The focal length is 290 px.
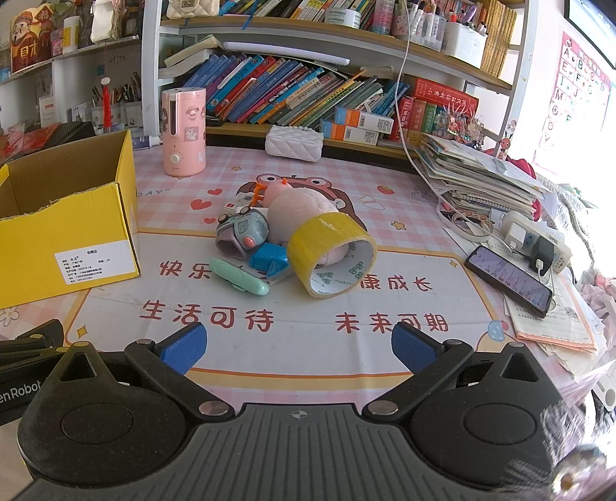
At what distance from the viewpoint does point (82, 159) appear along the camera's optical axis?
33.6 centimetres

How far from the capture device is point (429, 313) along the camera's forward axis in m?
0.305

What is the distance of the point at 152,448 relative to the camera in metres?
0.040

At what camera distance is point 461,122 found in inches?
24.53

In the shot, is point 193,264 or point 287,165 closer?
point 193,264

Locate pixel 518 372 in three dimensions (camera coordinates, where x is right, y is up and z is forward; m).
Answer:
(0.068, -0.036, 0.064)

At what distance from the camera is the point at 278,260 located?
0.307 metres

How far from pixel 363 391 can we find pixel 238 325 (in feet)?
0.426

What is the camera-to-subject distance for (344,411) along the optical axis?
0.055 m

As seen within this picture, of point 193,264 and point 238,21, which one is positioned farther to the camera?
point 238,21

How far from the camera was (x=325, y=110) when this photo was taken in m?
0.667

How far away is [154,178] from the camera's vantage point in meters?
0.482

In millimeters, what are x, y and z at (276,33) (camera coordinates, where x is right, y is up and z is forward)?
(-56, 566, 571)

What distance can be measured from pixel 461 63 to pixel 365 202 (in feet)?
1.525

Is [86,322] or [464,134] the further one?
[464,134]

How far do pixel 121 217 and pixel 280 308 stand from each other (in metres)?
0.183

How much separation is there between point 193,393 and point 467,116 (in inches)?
34.37

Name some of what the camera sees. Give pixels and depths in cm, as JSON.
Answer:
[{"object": "pink humidifier", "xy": [183, 131], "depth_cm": 44.1}, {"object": "pink plush toy", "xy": [304, 210], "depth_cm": 31.5}, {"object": "white quilted pouch", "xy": [295, 143], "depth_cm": 57.7}, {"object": "grey toy car", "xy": [241, 231], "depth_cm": 31.3}, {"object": "phone", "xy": [508, 279], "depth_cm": 34.8}, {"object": "blue toy", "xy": [270, 258], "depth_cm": 30.9}]
